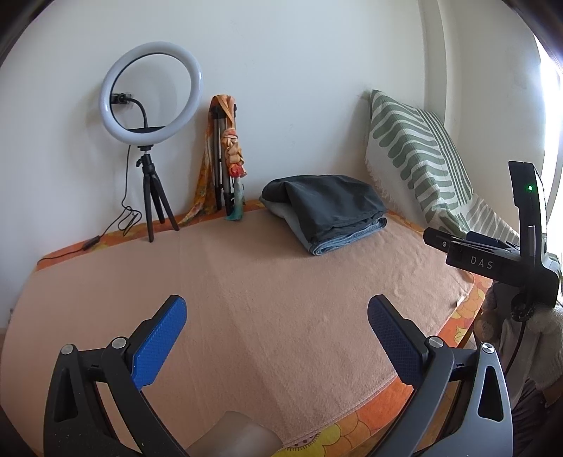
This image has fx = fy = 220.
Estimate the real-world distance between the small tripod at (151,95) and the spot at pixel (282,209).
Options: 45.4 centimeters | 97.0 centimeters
45.4 centimeters
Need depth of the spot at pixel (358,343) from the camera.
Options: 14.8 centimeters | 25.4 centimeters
25.4 centimeters
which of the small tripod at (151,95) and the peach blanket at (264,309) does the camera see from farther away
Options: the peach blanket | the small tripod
the small tripod
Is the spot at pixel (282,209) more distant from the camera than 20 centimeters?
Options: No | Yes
Yes
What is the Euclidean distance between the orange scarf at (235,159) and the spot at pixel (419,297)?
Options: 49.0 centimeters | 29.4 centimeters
49.0 centimeters
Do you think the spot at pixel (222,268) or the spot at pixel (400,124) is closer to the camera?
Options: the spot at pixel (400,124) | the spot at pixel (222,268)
the spot at pixel (222,268)
